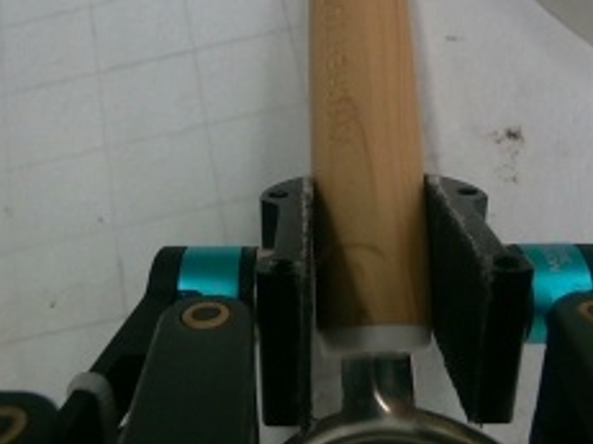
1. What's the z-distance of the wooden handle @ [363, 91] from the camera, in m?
around 0.094 m
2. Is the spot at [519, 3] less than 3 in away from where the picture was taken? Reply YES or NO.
NO
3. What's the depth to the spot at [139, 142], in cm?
around 12.8 cm
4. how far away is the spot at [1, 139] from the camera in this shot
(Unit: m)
around 0.132 m
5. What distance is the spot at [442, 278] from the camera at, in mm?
around 82 mm
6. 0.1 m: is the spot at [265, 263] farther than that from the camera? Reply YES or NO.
NO
